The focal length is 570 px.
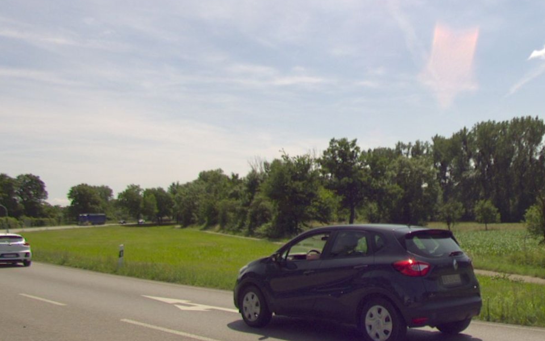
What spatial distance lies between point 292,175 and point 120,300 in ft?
163

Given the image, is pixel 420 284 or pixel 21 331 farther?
pixel 21 331

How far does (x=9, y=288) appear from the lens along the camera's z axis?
16.4m

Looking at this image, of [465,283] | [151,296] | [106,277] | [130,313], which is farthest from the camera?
[106,277]

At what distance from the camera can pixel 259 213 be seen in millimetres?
74566

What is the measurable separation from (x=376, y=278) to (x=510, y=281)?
161 cm

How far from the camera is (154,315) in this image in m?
10.5

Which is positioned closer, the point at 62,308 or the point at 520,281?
the point at 520,281

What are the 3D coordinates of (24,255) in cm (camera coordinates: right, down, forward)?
(-1012, 350, 2526)

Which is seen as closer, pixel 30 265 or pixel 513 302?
pixel 513 302

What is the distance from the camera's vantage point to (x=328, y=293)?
7.48 meters

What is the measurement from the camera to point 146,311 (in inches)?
432

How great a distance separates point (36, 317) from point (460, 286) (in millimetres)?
7522

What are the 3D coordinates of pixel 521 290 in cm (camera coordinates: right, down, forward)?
(302, 140, 644)

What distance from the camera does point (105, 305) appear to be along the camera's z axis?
1205cm

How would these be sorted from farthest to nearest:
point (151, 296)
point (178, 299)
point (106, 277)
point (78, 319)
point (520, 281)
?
point (106, 277) → point (151, 296) → point (178, 299) → point (78, 319) → point (520, 281)

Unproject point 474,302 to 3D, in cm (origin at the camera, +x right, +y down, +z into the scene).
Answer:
(220, 139, 585)

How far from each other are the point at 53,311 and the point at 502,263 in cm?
869

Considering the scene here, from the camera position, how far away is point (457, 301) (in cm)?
594

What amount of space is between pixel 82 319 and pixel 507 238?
65.6m

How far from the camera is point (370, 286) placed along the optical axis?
6881mm

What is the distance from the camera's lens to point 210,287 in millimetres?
15816

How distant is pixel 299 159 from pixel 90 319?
5327 cm
